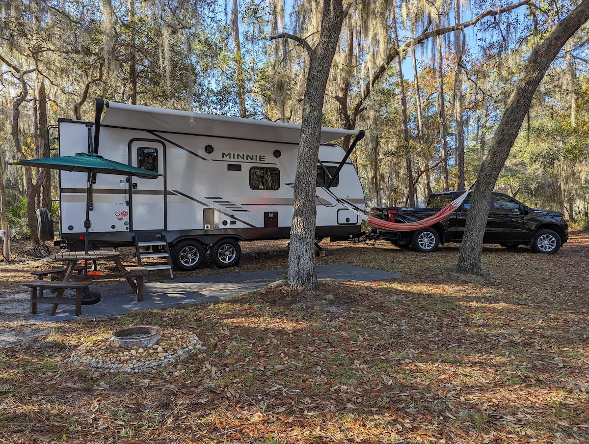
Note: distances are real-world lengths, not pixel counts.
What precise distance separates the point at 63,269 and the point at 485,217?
6.91m

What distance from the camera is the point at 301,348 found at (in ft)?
11.9

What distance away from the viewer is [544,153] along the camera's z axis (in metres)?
17.9

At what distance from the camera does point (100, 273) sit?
22.1 feet

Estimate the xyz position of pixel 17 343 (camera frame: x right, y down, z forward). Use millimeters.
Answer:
(-2745, 1201, 3678)

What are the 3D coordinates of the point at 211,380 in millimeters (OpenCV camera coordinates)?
(-659, 1266, 2955)

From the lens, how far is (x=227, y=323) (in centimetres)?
424

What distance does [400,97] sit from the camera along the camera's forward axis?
18.2 meters

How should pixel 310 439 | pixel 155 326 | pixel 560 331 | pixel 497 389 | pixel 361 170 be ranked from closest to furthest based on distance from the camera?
pixel 310 439
pixel 497 389
pixel 155 326
pixel 560 331
pixel 361 170

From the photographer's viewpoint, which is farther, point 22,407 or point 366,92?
point 366,92

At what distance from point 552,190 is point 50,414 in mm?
22324

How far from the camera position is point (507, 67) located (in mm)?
8859

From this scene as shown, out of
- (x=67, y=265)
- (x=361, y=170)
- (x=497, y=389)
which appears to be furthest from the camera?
(x=361, y=170)

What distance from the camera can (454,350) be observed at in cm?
368

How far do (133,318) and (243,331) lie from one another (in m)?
1.46

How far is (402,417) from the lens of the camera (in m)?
2.51

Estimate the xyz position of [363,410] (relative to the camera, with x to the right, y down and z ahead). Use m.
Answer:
(0.48, 1.32, 2.60)

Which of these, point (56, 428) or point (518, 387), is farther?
point (518, 387)

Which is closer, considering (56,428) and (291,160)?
(56,428)

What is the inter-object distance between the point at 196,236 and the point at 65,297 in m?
3.14

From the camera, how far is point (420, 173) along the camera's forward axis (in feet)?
62.4

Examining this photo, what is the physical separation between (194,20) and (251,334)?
5918 mm

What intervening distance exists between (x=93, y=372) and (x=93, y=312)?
6.24 feet
